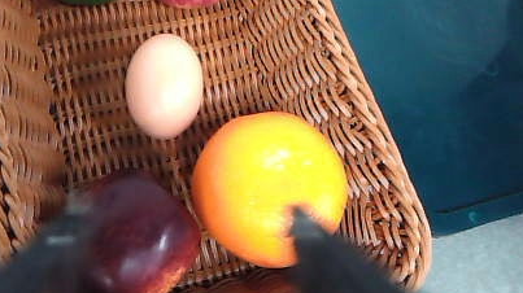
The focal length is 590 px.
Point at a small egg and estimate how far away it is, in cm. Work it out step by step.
Position in the image: (164, 81)
Endpoints: (164, 34), (164, 138)
Apparent size = 138 - 34 = 104 px
Real size ≈ 5.8 cm
Depth = focal length · real size / apparent size = 590 · 5.8 / 104 = 32.9 cm
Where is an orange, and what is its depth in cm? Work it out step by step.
Position in the image: (267, 165)
Endpoints: (209, 234), (326, 139)
Apparent size = √((326 - 209)² + (234 - 139)²) = 151 px
Real size ≈ 7.4 cm
Depth = focal length · real size / apparent size = 590 · 7.4 / 151 = 28.9 cm
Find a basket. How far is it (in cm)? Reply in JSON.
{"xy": [48, 61], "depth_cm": 35.3}
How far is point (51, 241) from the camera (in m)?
0.11
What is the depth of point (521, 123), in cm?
38.7
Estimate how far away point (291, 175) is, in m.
0.28
